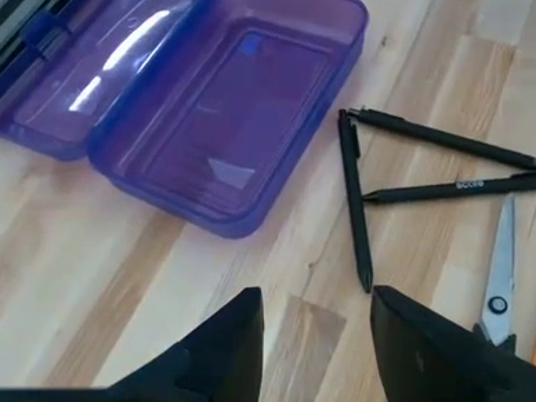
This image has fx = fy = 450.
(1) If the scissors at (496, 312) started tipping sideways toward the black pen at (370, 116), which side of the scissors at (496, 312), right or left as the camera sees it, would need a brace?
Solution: left
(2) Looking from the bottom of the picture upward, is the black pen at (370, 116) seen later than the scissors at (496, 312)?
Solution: yes
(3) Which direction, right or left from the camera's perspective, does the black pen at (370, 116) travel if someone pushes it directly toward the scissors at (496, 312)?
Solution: right
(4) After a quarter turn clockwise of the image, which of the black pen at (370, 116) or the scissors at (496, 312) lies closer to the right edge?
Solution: the black pen
